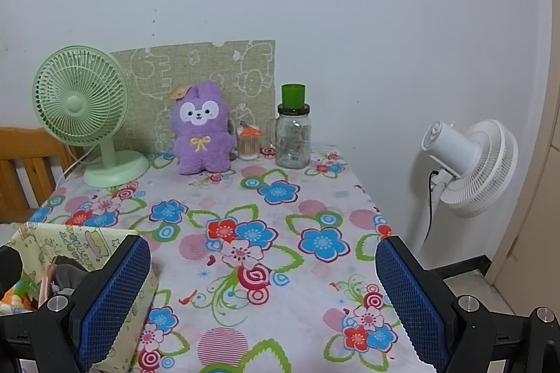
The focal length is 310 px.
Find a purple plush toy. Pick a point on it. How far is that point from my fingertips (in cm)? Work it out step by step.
Where the fingertips would meet: pixel (264, 239), depth ≈ 12.9 cm
Purple plush toy: pixel (204, 143), depth ≈ 67.9 cm
Ahead = object depth − fingertip depth = 67.9 − 12.9 = 55.0 cm
Right of the fingertips ≈ -12.9 cm
Down from the fingertips ≈ -6.3 cm
Total distance = √(ahead² + right² + down²) = √(55.0² + (-12.9)² + (-6.3)²) = 56.8 cm
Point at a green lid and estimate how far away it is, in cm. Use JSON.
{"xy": [293, 93], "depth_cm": 65.0}
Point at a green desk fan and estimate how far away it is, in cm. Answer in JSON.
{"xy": [80, 91], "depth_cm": 51.4}
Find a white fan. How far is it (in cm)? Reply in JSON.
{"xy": [478, 158], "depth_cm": 67.0}
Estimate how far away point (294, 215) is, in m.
0.541
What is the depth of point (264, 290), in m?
0.381
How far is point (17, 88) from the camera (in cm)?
69.3
